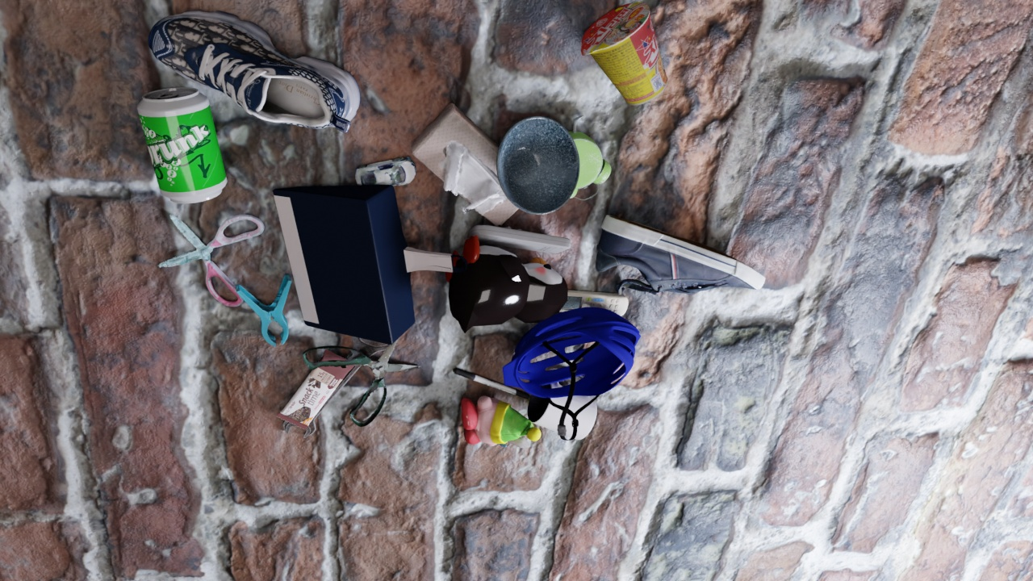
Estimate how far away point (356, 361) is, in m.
1.228
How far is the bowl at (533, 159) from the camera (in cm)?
106.1
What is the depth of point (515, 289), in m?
1.083
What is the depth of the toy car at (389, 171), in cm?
108.8
